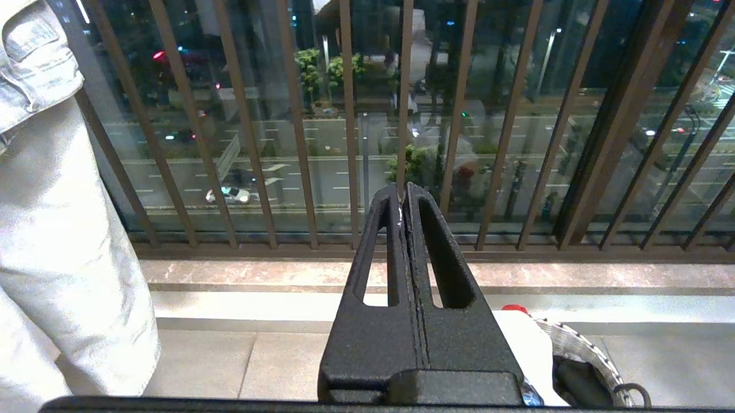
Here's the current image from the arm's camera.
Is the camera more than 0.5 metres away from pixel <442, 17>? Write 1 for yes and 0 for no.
1
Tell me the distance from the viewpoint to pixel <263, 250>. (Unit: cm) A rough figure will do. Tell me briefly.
The camera sees pixel <263, 250> at a depth of 116 centimetres.
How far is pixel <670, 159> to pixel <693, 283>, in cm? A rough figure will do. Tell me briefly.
The real-world distance between pixel <670, 159> and pixel <693, 283> is approximately 39 centimetres.
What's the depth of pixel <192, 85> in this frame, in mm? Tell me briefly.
The depth of pixel <192, 85> is 862 millimetres.
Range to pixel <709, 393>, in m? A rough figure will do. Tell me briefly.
The distance from the camera to pixel <709, 393> is 1.10 metres.
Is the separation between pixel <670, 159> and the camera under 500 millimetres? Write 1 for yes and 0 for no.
0
